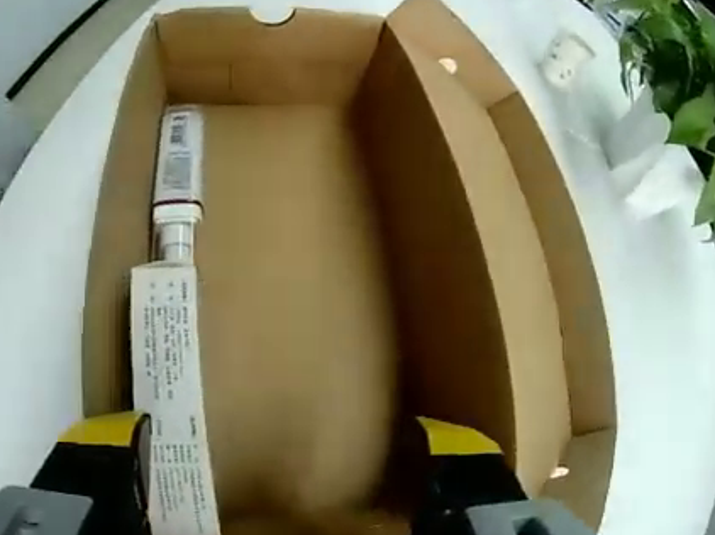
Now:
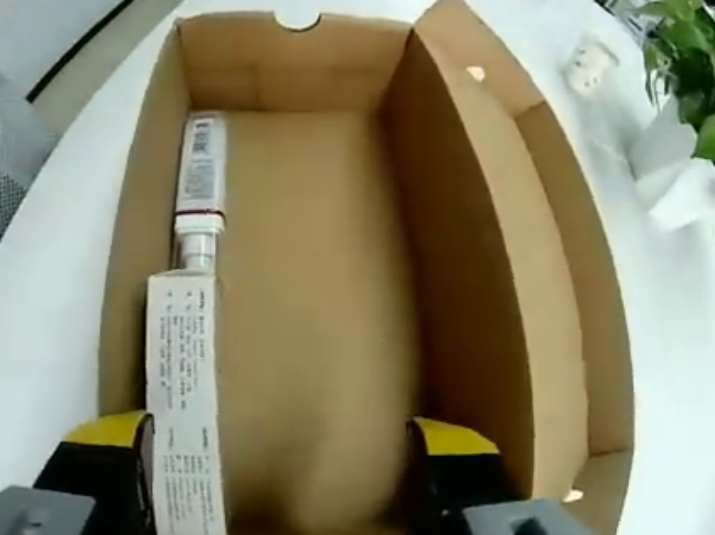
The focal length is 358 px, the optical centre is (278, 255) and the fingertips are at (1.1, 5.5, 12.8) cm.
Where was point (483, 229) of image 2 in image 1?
[457, 218]
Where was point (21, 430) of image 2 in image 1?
[9, 429]
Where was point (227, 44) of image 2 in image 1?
[204, 39]
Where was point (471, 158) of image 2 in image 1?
[444, 148]
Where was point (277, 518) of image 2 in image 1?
[266, 503]
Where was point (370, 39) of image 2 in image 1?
[343, 33]
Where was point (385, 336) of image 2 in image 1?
[364, 324]
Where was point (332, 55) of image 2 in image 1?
[306, 48]
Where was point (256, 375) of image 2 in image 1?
[239, 362]
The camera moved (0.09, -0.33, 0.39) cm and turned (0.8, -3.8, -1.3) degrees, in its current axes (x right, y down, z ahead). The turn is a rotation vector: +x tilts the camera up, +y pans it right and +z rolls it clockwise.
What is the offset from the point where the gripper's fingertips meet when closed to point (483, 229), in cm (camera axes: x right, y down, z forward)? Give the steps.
Same point in image 1: (457, 218)
Lens distortion: too large to triangulate
Depth by eye ≈ 14.4 cm
Right of the camera ≈ 9.3 cm
Down from the camera ≈ -1.2 cm
Offset = (right, down, depth) - fingertips = (9.3, -1.2, 14.4) - (1.1, 5.5, 12.8) = (8.2, -6.7, 1.6) cm
Is that point where the fingertips would close? no
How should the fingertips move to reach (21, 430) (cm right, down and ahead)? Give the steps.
Same point in image 1: (9, 429)
Lens distortion: too large to triangulate
Depth by eye ≈ 16.2 cm
Right of the camera ≈ -16.3 cm
Down from the camera ≈ 11.1 cm
Offset = (right, down, depth) - fingertips = (-16.3, 11.1, 16.2) - (1.1, 5.5, 12.8) = (-17.4, 5.6, 3.4) cm
Is that point where the fingertips would close? no
